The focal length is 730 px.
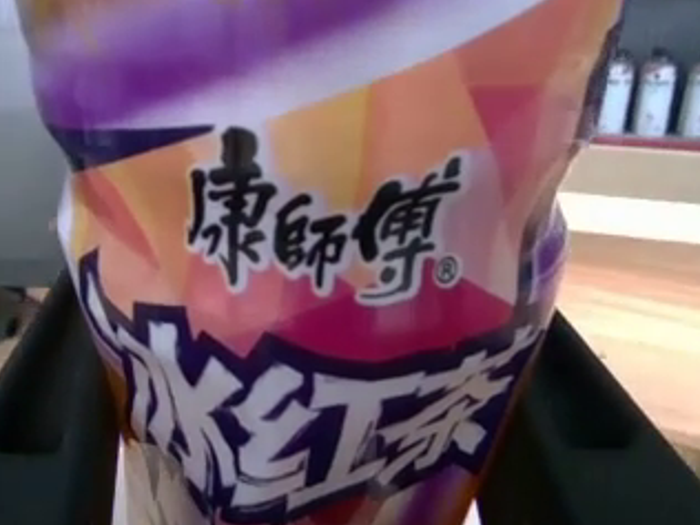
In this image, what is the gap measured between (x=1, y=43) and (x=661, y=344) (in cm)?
44.4

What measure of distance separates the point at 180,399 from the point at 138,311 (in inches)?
0.43

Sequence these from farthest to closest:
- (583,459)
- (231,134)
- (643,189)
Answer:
(643,189) > (583,459) > (231,134)

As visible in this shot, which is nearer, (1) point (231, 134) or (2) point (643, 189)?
(1) point (231, 134)

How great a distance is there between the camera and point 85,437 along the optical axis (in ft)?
0.256

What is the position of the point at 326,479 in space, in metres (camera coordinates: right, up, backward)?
(-0.003, -0.024, -0.080)

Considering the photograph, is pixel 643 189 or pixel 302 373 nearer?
pixel 302 373

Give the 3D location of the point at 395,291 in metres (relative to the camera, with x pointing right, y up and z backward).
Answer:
(0.004, -0.003, -0.069)

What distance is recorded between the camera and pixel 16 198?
39.6cm

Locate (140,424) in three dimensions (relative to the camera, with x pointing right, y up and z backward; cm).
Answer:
(-2.4, -1.9, -8.2)

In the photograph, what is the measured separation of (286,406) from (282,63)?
34mm

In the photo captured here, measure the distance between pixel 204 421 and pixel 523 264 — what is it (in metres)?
0.036

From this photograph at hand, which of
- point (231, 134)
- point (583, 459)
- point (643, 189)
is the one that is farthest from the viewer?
point (643, 189)

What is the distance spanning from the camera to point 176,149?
62mm

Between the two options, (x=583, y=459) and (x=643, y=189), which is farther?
(x=643, y=189)

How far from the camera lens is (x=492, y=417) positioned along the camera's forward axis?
85mm

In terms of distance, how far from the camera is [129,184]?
0.215ft

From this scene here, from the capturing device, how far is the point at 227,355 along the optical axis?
71mm

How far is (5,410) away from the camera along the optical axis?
80 mm

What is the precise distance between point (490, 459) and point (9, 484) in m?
0.057

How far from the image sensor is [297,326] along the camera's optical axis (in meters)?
0.069

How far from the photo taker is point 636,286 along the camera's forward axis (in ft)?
1.596

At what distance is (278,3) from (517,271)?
0.116 ft
